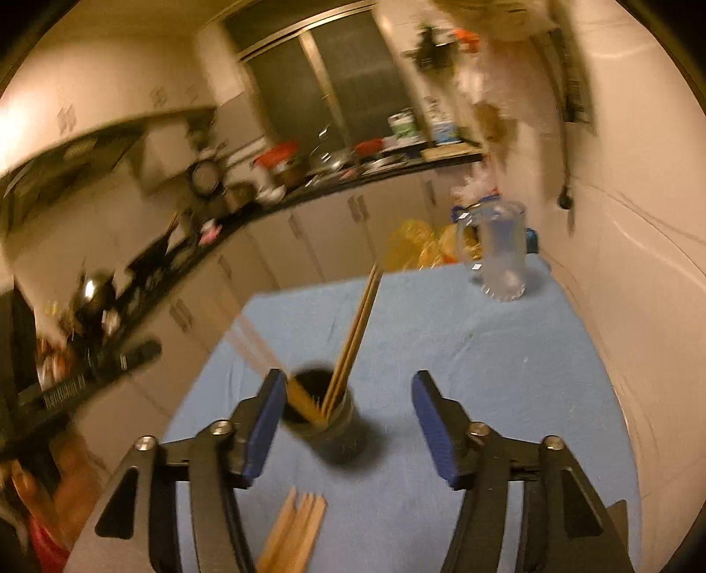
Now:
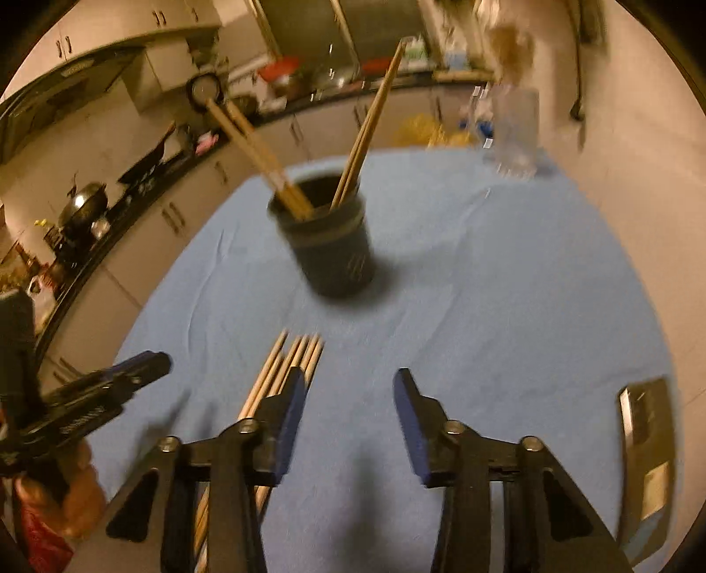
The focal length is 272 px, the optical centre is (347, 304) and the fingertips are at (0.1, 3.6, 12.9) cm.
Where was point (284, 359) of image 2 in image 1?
[297, 511]
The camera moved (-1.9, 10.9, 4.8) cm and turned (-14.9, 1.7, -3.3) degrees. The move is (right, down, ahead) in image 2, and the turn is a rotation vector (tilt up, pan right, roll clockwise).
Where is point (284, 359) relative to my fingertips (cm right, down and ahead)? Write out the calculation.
In image 1: (297, 511)
Lens distortion: too large to triangulate
Depth by eye ≈ 23.5 cm
Right of the camera ≈ -5.7 cm
Down from the camera ≈ 5.0 cm
Offset = (right, down, depth) − fingertips = (-5.7, 5.0, 23.5) − (0.1, 3.6, 12.9) = (-5.8, 1.4, 10.6) cm
Between the fingers? no
